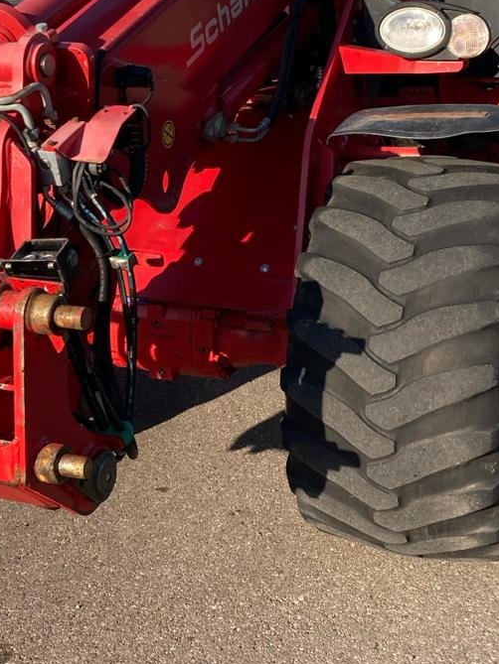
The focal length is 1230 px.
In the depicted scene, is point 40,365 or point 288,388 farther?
point 288,388

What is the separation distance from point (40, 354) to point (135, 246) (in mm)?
1404

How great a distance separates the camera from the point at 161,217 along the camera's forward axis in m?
4.21

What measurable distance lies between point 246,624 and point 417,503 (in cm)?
56

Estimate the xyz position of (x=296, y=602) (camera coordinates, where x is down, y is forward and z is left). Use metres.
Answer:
(0.74, 3.52, -0.13)

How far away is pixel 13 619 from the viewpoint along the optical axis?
3425 mm

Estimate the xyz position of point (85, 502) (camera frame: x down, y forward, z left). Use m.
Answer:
(0.40, 3.02, 0.39)

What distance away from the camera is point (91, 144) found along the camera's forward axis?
2.92 m

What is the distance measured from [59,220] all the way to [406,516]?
1207 mm

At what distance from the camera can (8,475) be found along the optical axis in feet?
9.24

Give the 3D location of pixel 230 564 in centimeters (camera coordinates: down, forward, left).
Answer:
(67, 370, 6)

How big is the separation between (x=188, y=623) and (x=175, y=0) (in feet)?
5.60

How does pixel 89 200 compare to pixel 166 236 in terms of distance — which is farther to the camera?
pixel 166 236

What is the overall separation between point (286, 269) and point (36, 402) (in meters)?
1.40

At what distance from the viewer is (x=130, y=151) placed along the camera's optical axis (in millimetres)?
3185

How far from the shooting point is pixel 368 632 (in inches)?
134

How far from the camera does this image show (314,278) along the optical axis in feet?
11.1

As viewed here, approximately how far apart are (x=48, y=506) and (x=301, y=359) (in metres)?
0.81

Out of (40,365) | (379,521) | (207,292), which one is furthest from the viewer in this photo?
(207,292)

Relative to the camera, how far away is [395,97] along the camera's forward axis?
4564mm

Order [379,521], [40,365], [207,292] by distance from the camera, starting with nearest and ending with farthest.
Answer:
1. [40,365]
2. [379,521]
3. [207,292]

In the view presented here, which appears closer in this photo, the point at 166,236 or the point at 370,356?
the point at 370,356

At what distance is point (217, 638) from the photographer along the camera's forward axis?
11.0 feet
